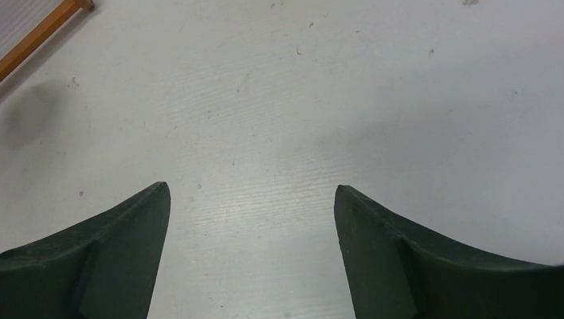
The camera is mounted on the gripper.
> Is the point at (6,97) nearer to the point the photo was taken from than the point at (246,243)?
no
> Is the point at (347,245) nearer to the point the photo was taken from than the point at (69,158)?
yes
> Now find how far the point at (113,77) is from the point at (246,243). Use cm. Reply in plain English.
Roughly 23.0 cm in a straight line.
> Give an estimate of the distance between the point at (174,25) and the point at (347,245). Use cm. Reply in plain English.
About 31.5 cm apart.
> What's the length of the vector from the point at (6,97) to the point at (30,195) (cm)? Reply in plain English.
approx 13.5 cm
